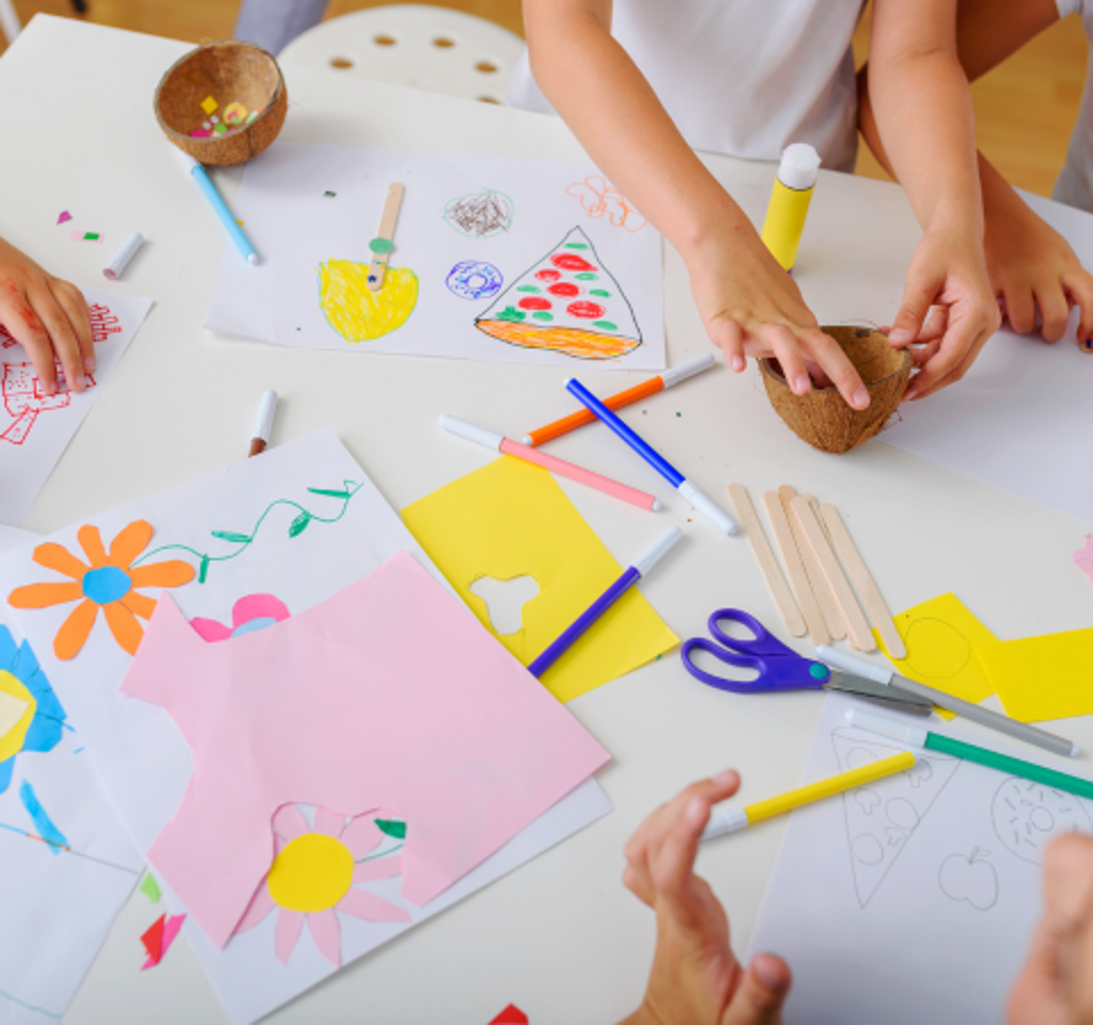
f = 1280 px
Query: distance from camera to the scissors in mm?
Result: 657 mm.
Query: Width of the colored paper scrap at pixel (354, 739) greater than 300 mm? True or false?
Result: False.
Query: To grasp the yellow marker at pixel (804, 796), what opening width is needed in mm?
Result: 8 mm.
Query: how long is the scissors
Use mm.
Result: 132 mm.
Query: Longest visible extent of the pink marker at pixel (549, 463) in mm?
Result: 134 mm.
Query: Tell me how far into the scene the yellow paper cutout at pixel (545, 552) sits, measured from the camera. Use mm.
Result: 695 mm.
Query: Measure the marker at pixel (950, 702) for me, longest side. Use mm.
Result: 147 mm.
